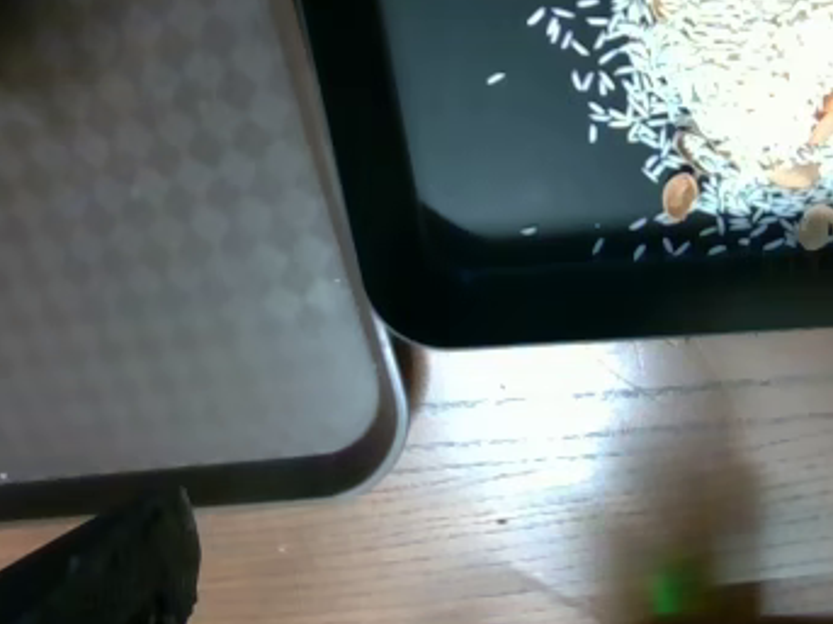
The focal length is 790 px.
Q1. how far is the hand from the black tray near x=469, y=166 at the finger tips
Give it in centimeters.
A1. 18.5

